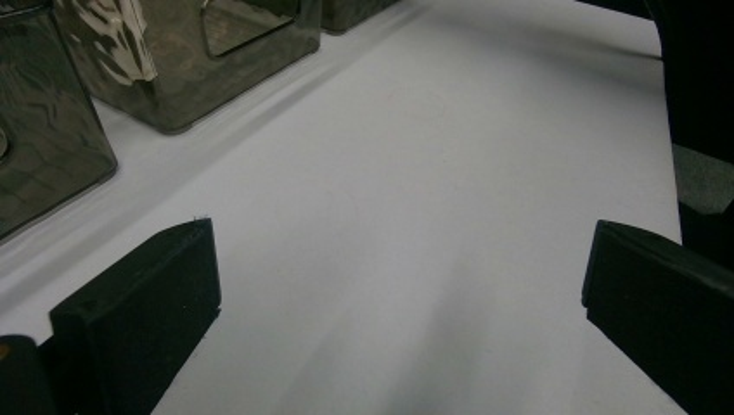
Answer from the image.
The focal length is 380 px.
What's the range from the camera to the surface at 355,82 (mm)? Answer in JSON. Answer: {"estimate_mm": 270}
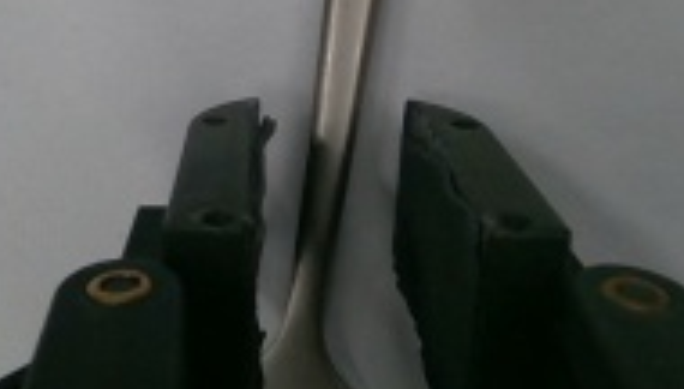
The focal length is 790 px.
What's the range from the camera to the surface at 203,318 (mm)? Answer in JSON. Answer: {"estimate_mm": 72}
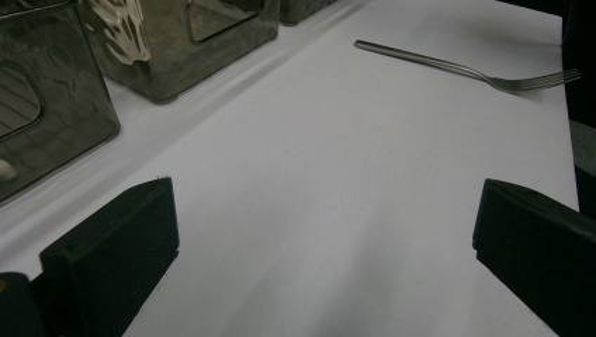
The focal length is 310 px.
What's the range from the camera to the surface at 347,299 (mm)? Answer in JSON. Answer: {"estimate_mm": 135}
